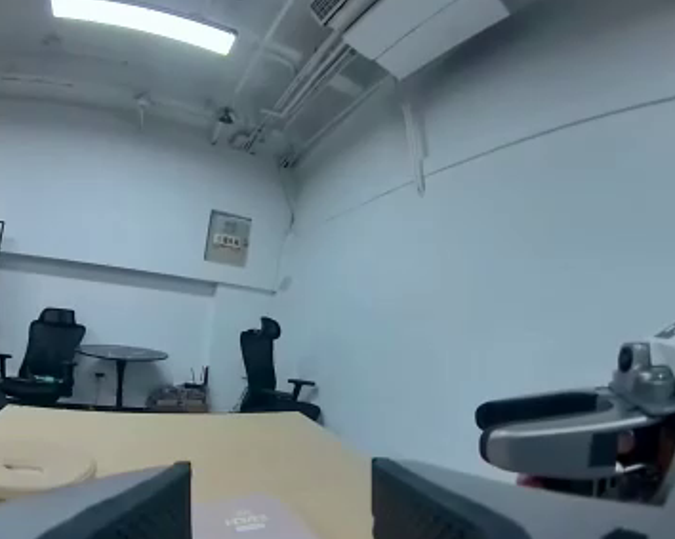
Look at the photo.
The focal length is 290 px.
Estimate the true distance between the spot at pixel (464,174) and the spot at pixel (298,332).
Options: 292 centimetres | 189 centimetres
189 centimetres
Which is at a greater distance from the camera, the spot at pixel (483,130) or the spot at pixel (182,113)?
Options: the spot at pixel (182,113) | the spot at pixel (483,130)
the spot at pixel (182,113)
Compare the depth of the spot at pixel (298,332) and the spot at pixel (403,96); which is closer to the camera?
Options: the spot at pixel (403,96) | the spot at pixel (298,332)
the spot at pixel (403,96)
Camera distance of the spot at pixel (138,286)?
Options: 67 centimetres | 101 centimetres | 152 centimetres | 229 centimetres
229 centimetres
Give the range difference of the spot at pixel (225,282) relative to the spot at pixel (464,174).
Options: 74 centimetres | 111 centimetres
111 centimetres
Kindly provide the distance between the spot at pixel (182,113) and the spot at pixel (483,130).
Options: 140 centimetres | 265 centimetres
265 centimetres
How far is the spot at pixel (403,96) from the spot at pixel (225,282)?
Options: 541 centimetres | 225 centimetres | 349 centimetres | 839 centimetres
225 centimetres
